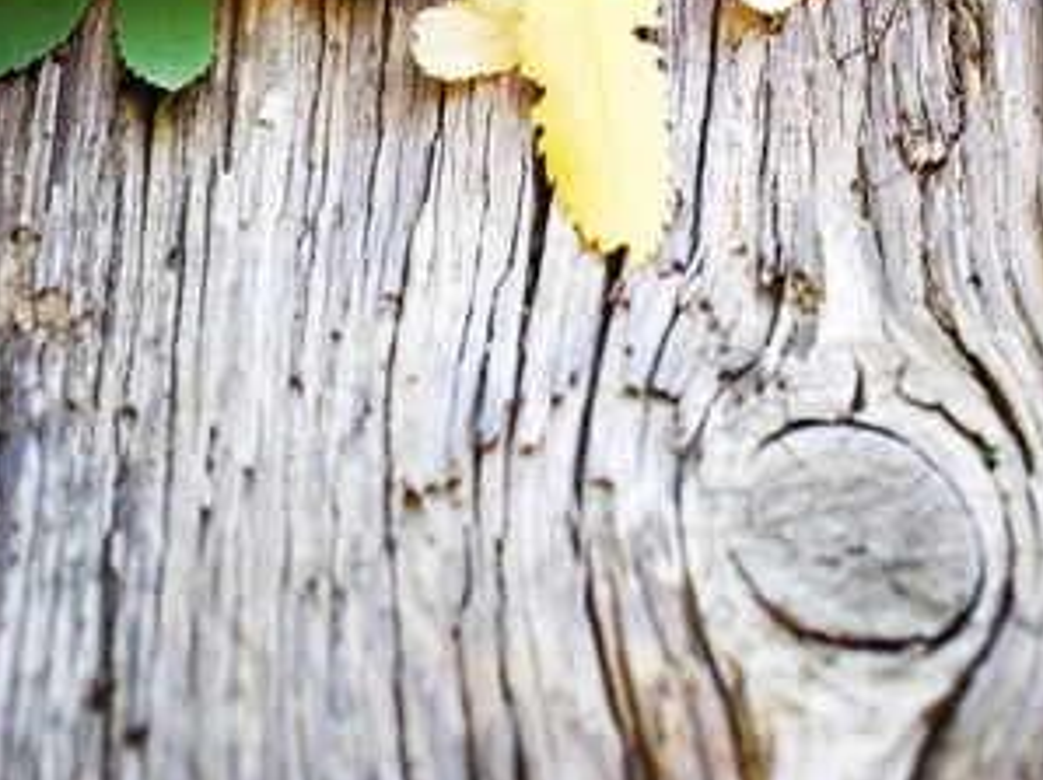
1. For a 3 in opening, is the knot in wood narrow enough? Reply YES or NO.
YES
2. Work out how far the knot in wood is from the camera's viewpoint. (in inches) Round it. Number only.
14
